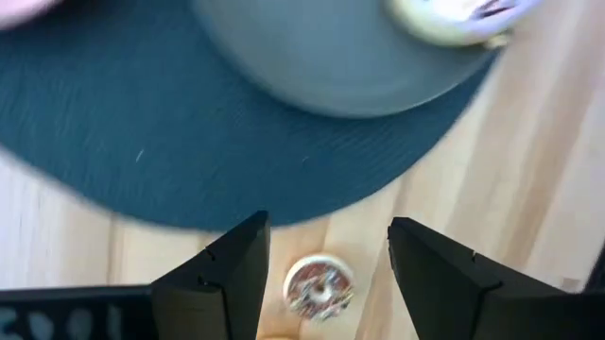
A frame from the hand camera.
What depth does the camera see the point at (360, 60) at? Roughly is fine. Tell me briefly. Depth: 17 cm.
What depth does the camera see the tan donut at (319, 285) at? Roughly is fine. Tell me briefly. Depth: 21 cm.
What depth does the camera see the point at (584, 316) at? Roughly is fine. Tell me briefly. Depth: 4 cm.
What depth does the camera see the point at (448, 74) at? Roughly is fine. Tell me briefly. Depth: 17 cm.
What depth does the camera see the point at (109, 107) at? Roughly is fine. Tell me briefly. Depth: 18 cm.
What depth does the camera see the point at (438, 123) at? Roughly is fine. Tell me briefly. Depth: 21 cm.
